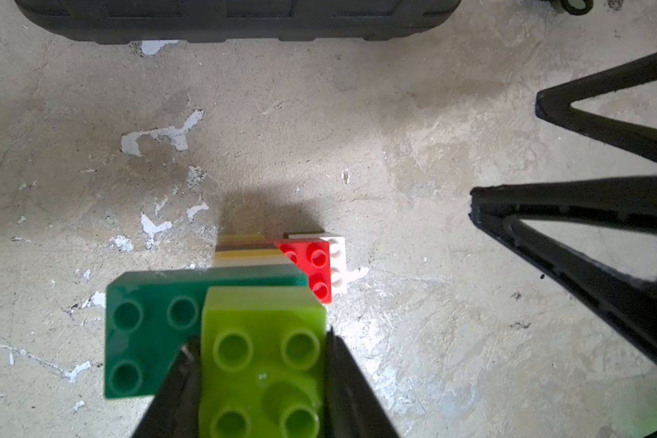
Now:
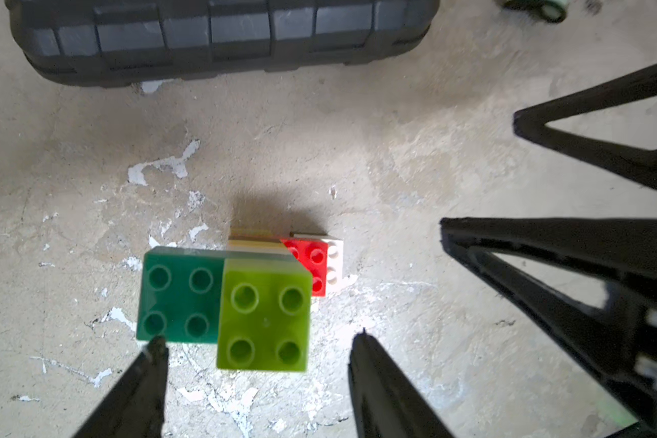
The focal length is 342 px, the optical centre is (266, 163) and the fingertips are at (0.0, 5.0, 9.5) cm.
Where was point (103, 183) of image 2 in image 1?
[92, 151]
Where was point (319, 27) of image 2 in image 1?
out of view
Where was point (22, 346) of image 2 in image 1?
out of view
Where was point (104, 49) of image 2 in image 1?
out of view
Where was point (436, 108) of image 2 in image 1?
[456, 94]
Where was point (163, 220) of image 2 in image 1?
[158, 196]
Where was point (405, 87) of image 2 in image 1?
[425, 69]
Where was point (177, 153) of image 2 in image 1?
[177, 123]
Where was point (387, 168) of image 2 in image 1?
[404, 154]
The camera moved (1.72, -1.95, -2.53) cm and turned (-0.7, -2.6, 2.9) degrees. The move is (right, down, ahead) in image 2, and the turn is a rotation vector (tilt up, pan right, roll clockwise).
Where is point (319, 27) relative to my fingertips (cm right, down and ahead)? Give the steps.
Same point in image 1: out of view, so can't triangulate
Depth by eye ≈ 21.7 cm
Right of the camera ≈ 3.3 cm
Down from the camera ≈ -8.1 cm
Offset = (right, down, depth) - fingertips = (3.3, -8.1, 21.7) - (0.0, 5.0, 9.5) = (3.3, -13.1, 12.2) cm
Is that point where the fingertips would close? no
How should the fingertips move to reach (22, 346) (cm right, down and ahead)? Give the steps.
Same point in image 1: out of view, so can't triangulate
Depth by eye ≈ 24.9 cm
Right of the camera ≈ -17.8 cm
Down from the camera ≈ 12.5 cm
Offset = (right, down, depth) - fingertips = (-17.8, 12.5, 24.9) - (0.0, 5.0, 9.5) = (-17.8, 7.5, 15.4) cm
Is that point where the fingertips would close? no
